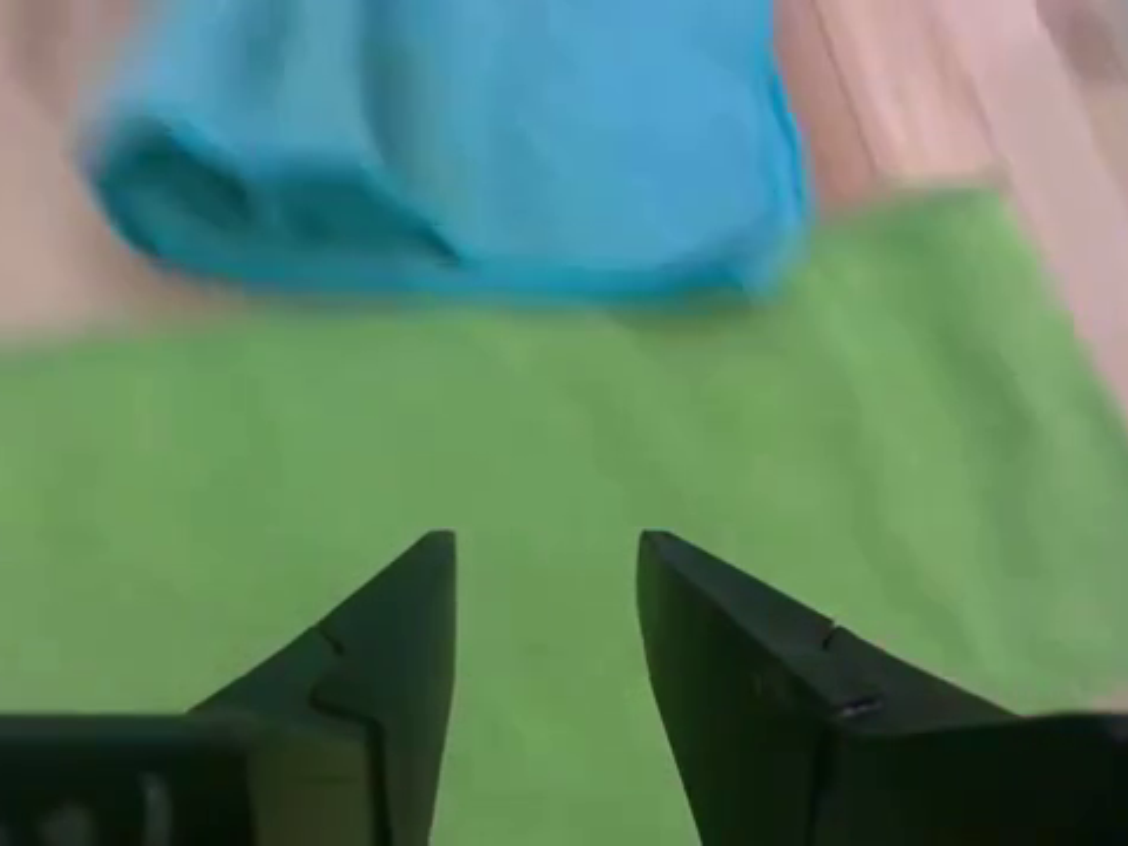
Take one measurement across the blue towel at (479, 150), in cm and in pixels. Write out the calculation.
Real size ≈ 22.2 cm
Opposite edges: (85, 150), (800, 150)
Size in the image = 800 − 85 = 715 px
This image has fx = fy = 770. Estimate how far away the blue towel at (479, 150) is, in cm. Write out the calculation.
Depth = focal length × real size / size in the image = 770 × 22.2 / 715 = 23.9 cm
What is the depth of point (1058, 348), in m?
0.23
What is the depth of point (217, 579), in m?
0.18
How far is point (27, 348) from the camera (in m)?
0.19
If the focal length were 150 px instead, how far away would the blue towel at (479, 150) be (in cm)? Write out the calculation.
Depth = focal length × real size / size in the image = 150 × 22.2 / 715 = 4.7 cm
